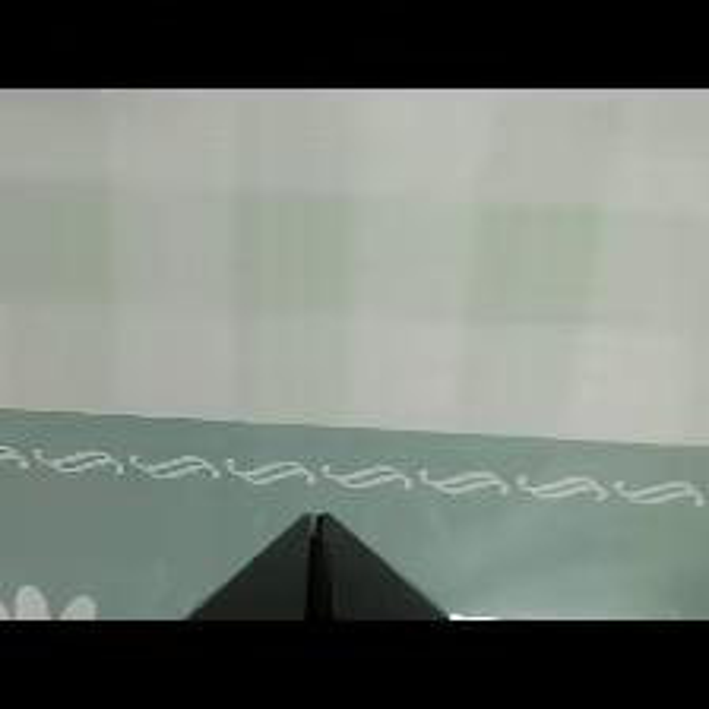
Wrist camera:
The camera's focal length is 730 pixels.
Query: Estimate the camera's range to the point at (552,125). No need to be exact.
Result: 239 millimetres
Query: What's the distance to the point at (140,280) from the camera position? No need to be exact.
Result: 258 millimetres
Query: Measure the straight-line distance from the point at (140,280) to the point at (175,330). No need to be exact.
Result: 22 millimetres
